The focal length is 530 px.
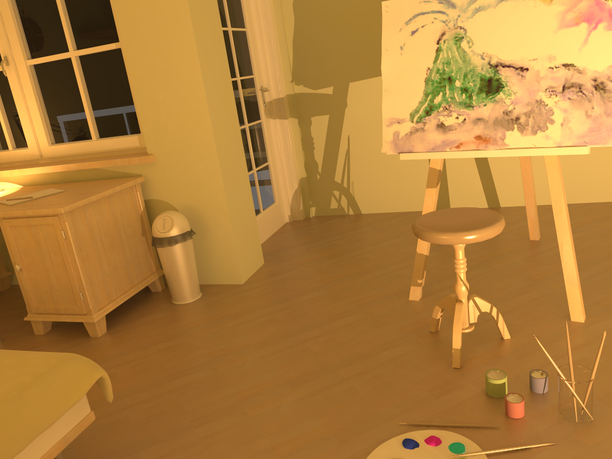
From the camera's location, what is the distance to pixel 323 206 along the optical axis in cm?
442

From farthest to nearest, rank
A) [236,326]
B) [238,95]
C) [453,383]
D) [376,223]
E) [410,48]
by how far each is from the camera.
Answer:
[376,223]
[238,95]
[236,326]
[410,48]
[453,383]

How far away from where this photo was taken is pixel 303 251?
12.0 ft

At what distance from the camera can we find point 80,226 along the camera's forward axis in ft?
8.99

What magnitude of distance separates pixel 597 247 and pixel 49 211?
9.64 feet

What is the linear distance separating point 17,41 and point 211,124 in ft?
4.84

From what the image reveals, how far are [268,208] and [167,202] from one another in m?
1.05

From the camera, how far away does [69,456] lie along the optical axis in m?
1.89

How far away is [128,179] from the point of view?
314 centimetres

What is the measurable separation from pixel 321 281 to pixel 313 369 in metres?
0.94

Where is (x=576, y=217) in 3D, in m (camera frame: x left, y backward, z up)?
(-1.79, -3.51, 0.08)

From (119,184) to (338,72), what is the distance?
1.91 metres

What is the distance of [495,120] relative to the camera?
89.8 inches

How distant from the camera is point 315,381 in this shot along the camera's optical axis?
2117 millimetres

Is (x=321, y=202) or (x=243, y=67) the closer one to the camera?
(x=243, y=67)

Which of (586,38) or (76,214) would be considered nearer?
(586,38)

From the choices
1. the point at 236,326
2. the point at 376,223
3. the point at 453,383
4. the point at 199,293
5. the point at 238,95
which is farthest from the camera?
the point at 376,223

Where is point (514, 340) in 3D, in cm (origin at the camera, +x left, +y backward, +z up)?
(-86, -219, -46)

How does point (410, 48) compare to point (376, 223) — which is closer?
point (410, 48)

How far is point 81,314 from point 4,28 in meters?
1.96

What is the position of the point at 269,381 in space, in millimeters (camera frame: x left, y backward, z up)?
(150, -2170, -620)

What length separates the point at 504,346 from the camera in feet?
7.09

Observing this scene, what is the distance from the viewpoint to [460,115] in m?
2.37
